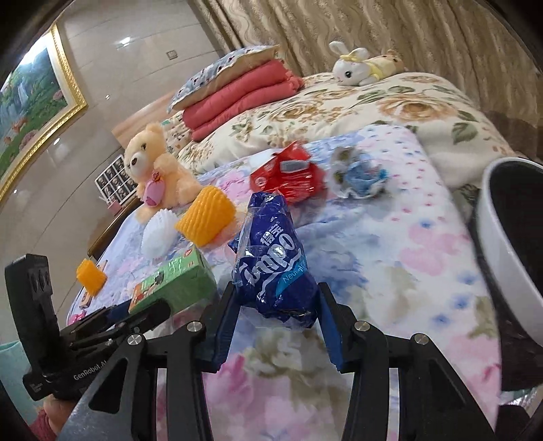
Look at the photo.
### how wide would u say the blue plastic wrapper at [274, 282] is
Answer in cm. Just the number.
4.3

### Need to know the nearer one: the blue plastic wrapper at [274, 282] or the red wrapper at [289, 173].
blue plastic wrapper

